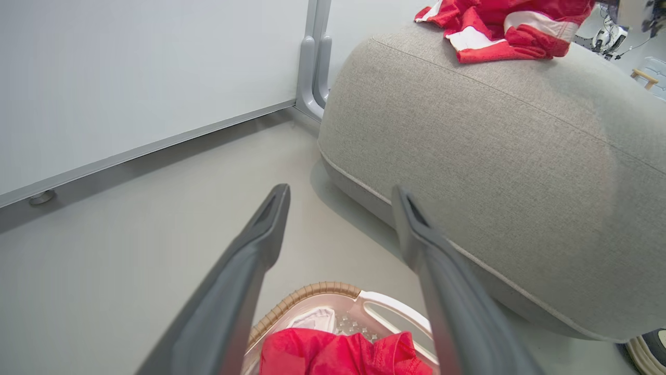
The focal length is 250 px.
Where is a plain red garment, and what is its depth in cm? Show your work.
Pixel: (302, 352)
Edges: (261, 351), (414, 351)
Apparent size = 414 − 261 = 153 px
Physical size ≈ 13.3 cm
Distance = focal length × physical size ÷ apparent size = 250 × 13.3 ÷ 153 = 21.7 cm
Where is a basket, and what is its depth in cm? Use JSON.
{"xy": [338, 296], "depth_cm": 26.3}
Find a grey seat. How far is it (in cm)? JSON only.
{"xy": [521, 142], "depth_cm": 28.2}
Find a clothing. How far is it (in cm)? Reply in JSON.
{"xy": [496, 29], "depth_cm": 35.0}
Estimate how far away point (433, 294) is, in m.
0.069
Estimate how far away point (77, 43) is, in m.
0.302
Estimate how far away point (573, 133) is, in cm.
26.6
